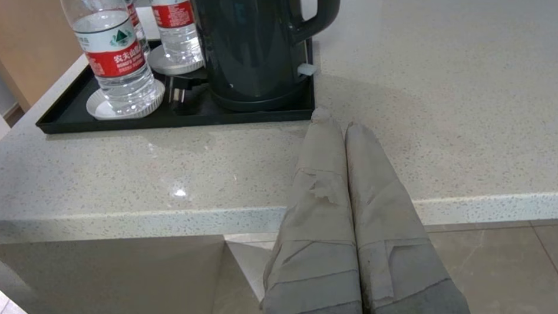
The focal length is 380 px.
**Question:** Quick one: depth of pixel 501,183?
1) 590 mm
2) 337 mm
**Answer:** 2) 337 mm

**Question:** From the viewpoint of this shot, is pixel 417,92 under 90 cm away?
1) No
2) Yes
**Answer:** 2) Yes

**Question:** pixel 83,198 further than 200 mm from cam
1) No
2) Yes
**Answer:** 2) Yes

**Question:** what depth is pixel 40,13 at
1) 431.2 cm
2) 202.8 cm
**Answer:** 2) 202.8 cm

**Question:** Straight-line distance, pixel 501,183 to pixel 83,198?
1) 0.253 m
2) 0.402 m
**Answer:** 2) 0.402 m

